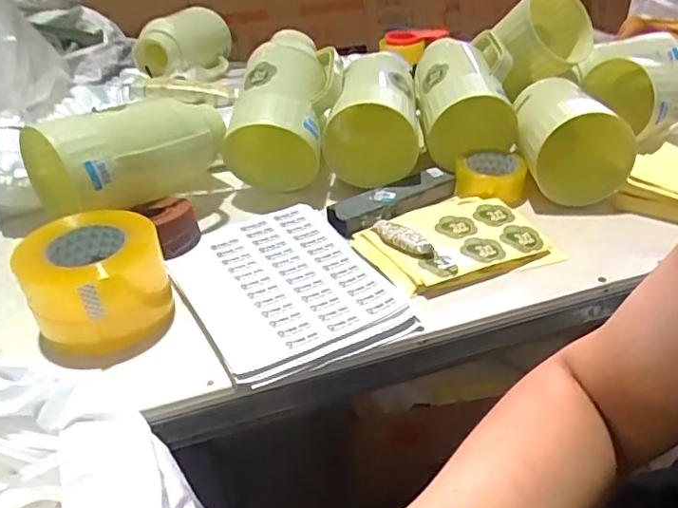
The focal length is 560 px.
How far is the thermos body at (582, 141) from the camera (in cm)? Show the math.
Opposite edges: (563, 77), (563, 206)
Real size ≈ 19.2 cm
Size in the image = 206 − 77 = 129 px
Depth = focal length × real size / size in the image = 560 × 19.2 / 129 = 83.3 cm
